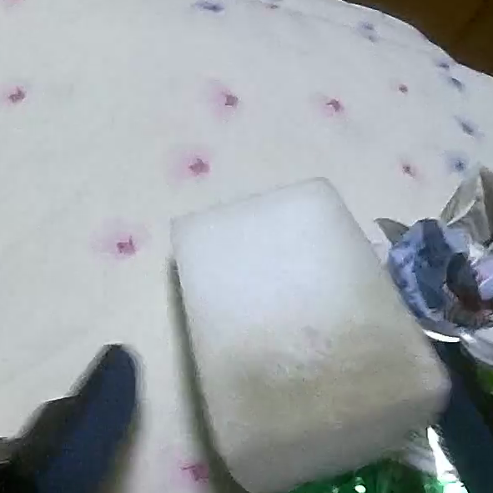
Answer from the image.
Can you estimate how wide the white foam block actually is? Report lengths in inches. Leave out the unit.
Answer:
1.9
